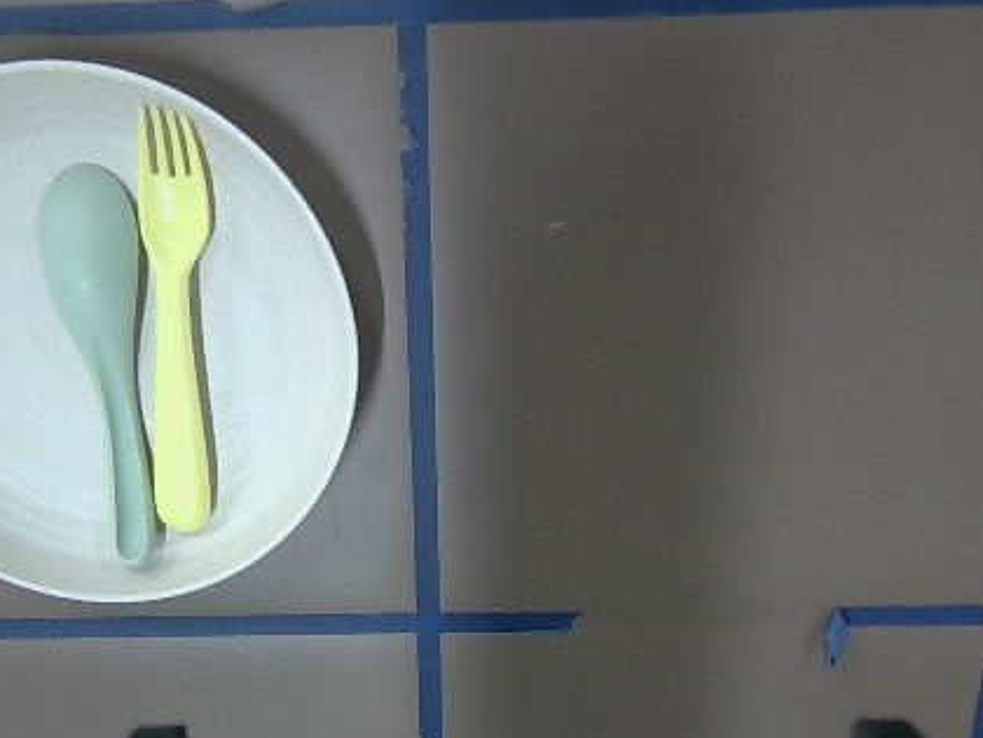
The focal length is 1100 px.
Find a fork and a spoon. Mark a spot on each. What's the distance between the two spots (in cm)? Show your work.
Fork: at (172, 158), depth ≈ 37.9 cm
Spoon: at (87, 226), depth ≈ 38.5 cm
Offset in the image plane ≈ 3.8 cm
Depth offset = 38.5 − 37.9 = 0.6 cm
Total distance = √(offset in the image plane² + depth offset²) = √(3.8² + 0.6²) = 3.8 cm
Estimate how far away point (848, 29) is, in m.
0.367
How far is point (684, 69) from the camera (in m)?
0.373
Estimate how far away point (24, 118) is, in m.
0.375
